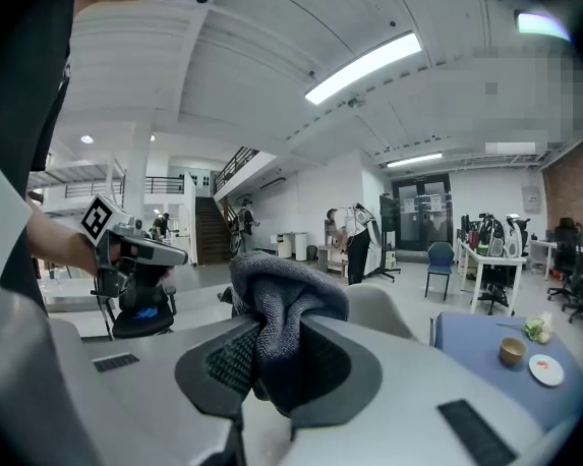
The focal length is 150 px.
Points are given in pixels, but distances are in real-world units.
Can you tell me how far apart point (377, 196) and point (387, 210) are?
76.5 cm

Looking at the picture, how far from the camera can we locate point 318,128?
7.753 ft

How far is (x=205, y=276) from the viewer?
2.743 metres

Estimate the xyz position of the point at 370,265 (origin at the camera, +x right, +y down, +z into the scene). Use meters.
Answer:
(1.871, 0.739, 3.407)

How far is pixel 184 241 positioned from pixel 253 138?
3.304 m

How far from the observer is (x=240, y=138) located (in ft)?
7.833

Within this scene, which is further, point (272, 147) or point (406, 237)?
point (406, 237)

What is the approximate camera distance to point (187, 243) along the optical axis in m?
3.836

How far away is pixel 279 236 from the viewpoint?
179.44 inches

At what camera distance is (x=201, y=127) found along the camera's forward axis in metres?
1.953

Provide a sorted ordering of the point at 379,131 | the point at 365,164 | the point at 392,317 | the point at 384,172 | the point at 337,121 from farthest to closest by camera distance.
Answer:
the point at 384,172 > the point at 365,164 > the point at 379,131 > the point at 337,121 > the point at 392,317

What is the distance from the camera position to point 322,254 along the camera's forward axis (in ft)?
12.276

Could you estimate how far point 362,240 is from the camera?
7.519 ft

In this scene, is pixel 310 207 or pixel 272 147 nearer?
pixel 272 147

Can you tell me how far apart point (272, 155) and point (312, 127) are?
3.849 ft

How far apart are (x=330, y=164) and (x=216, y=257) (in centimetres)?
418.4

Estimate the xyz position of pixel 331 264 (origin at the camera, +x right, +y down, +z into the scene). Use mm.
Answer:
(983, 761, 3730)
